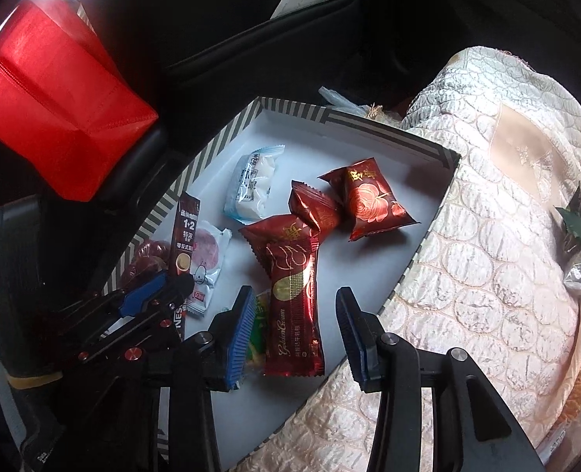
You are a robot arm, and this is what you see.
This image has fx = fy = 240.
### What's the distance from my viewpoint to the long red wafer bar located at (294, 294), in millimetres?
136 mm.

### What's the front-to-back distance from the quilted cloth located at (493, 235) to the pink-and-white packet located at (208, 255), relative to the camera, in millimetres?
57 mm.

### Which is the closer of the two, pixel (149, 291) or pixel (422, 80)?
Pixel (149, 291).

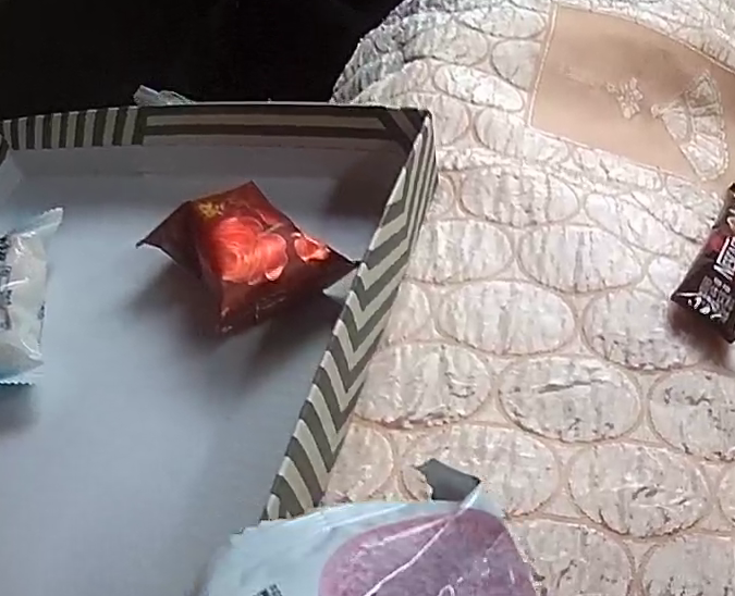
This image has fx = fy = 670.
### What's the distance from my viewpoint to the peach cloth located at (600, 368), in millimetres?
197 mm.

### What's the front-to-back distance from the striped box located at (350, 346) to pixel (38, 60), relative to the camera, in millimetres?
172 mm.

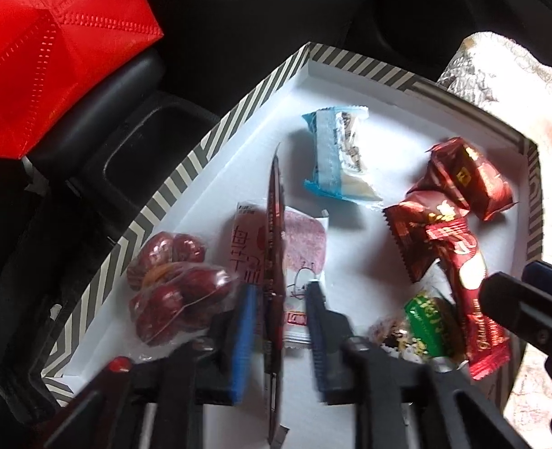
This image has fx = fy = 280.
### What's the distance from my viewpoint to the striped box lid located at (174, 197), in millimetres?
161 mm.

### What's the front-to-back distance from the dark coffee stick located at (276, 233) to pixel (237, 90), relative to the camera, in millimetres?
119 mm.

